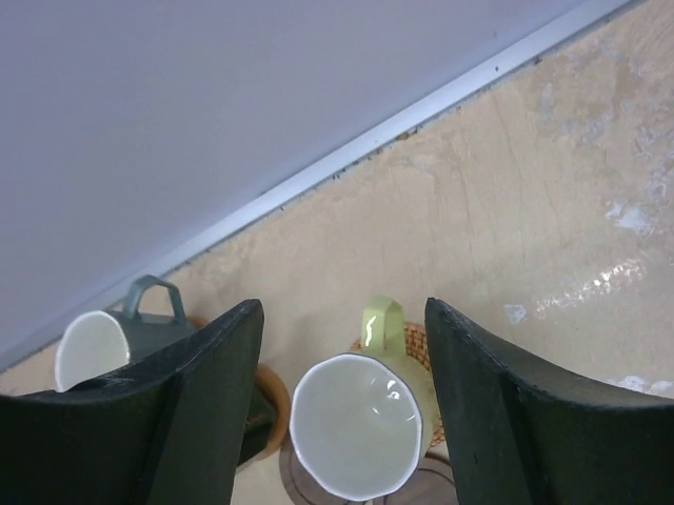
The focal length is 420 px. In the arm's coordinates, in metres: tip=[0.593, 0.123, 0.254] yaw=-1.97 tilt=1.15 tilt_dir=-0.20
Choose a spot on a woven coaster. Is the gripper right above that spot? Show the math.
Woven coaster: pixel (415, 331)
Spot straight below the gripper: (452, 336)
Offset right in the image ≈ -0.029 m
Offset up in the image ≈ 0.004 m
Image right, in the arm's axes = (cos(yaw), sin(yaw)) = (cos(-1.97), sin(-1.97)) = (-0.389, -0.921)
Image up, in the arm's axes = (-sin(yaw), cos(yaw)) = (0.921, -0.389)
Move = offset right * image right + offset up * image up = -0.029 * (-0.389, -0.921) + 0.004 * (0.921, -0.389) = (0.015, 0.025) m
New position = tip + move = (0.593, 0.123) + (0.015, 0.025) = (0.608, 0.148) m
Distance to move = sqrt(0.015^2 + 0.025^2) = 0.029 m
Lined up (within 0.02 m)? 0.029 >= 0.02, so no
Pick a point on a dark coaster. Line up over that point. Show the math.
Dark coaster: pixel (429, 486)
Spot straight below the gripper: (452, 336)
Offset right in the image ≈ -0.025 m
Offset up in the image ≈ -0.119 m
Image right, in the arm's axes = (cos(yaw), sin(yaw)) = (cos(-1.97), sin(-1.97)) = (-0.389, -0.921)
Image up, in the arm's axes = (-sin(yaw), cos(yaw)) = (0.921, -0.389)
Move = offset right * image right + offset up * image up = -0.025 * (-0.389, -0.921) + (-0.119) * (0.921, -0.389) = (-0.100, 0.069) m
New position = tip + move = (0.593, 0.123) + (-0.100, 0.069) = (0.493, 0.192) m
Distance to move = sqrt((-0.100)^2 + 0.069^2) = 0.121 m
Lined up already (within 0.02 m)? 0.121 >= 0.02, so no
